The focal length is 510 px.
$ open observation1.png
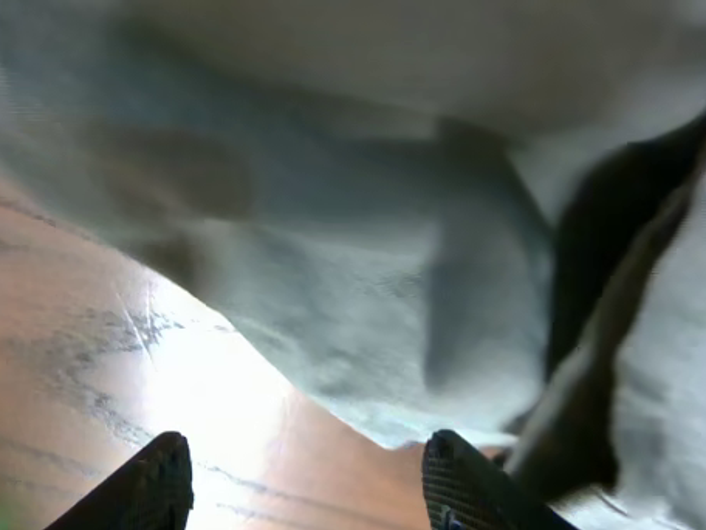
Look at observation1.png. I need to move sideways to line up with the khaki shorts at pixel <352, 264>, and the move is 1.2 centimeters right.
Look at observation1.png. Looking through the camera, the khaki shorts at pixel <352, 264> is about 12.8 centimeters away.
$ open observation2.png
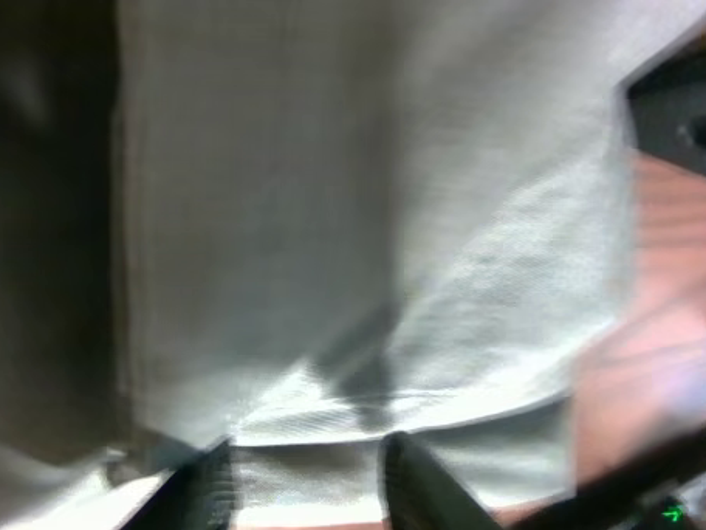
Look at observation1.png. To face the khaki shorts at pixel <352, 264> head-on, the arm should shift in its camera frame up.
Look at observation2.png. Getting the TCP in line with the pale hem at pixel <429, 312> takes 3.3 centimeters right and 0.6 centimeters up.
